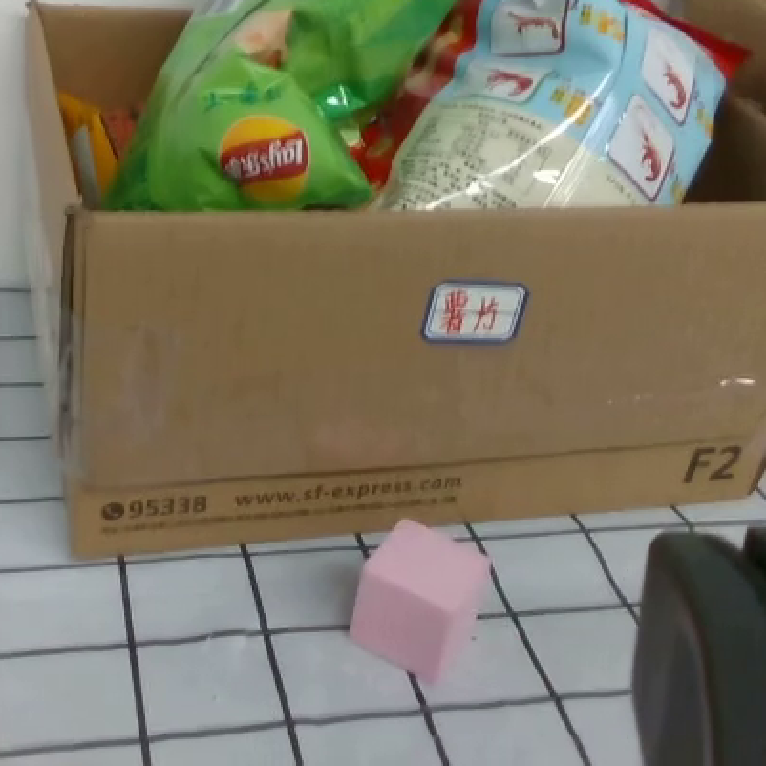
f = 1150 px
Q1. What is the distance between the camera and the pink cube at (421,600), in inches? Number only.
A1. 15.6

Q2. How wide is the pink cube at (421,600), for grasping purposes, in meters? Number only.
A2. 0.043

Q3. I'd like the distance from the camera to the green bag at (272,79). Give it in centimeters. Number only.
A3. 39.5

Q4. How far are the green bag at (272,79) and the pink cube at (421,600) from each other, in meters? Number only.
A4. 0.186

